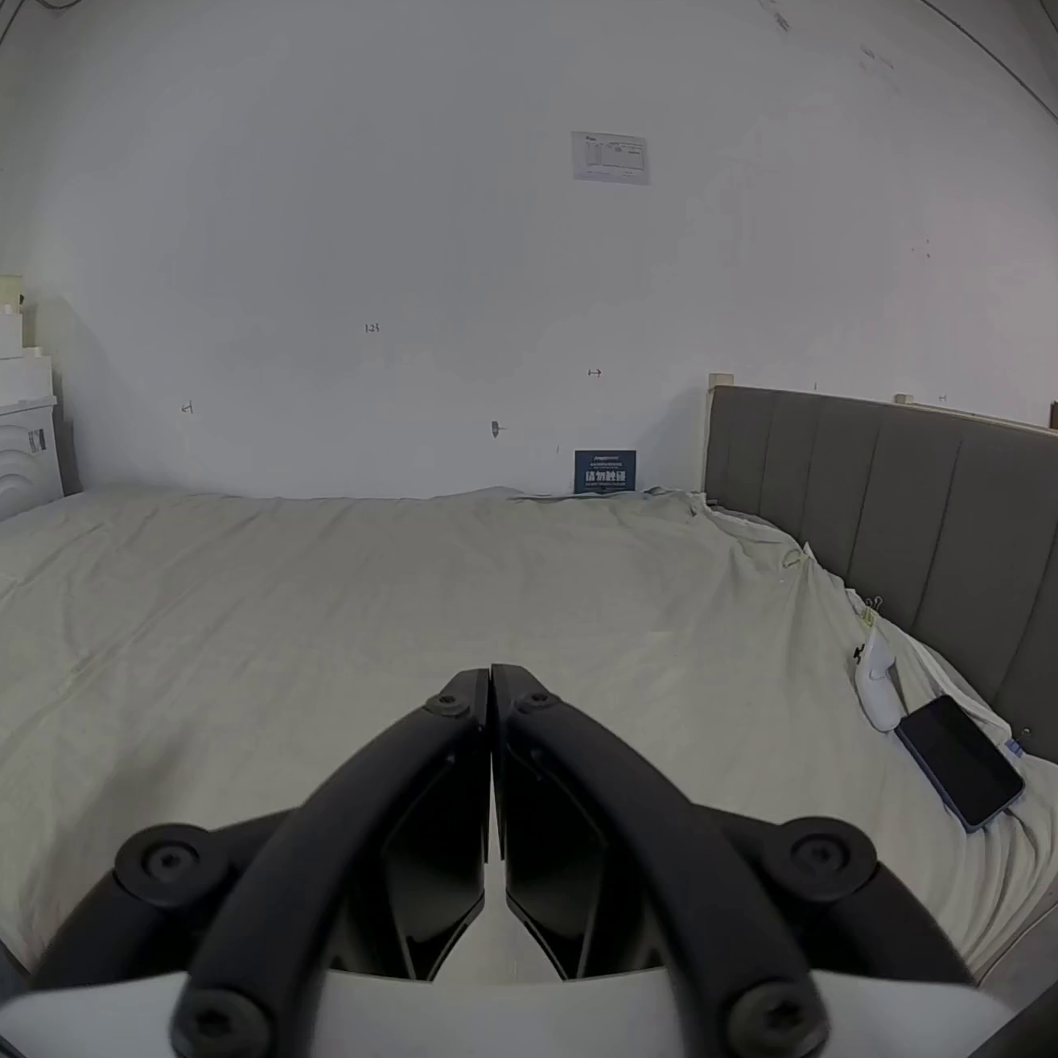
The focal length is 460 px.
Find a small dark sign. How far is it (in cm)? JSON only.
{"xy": [597, 470], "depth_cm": 126.7}
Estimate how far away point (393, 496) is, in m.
1.28
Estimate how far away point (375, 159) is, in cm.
107.3
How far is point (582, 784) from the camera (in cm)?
6.0
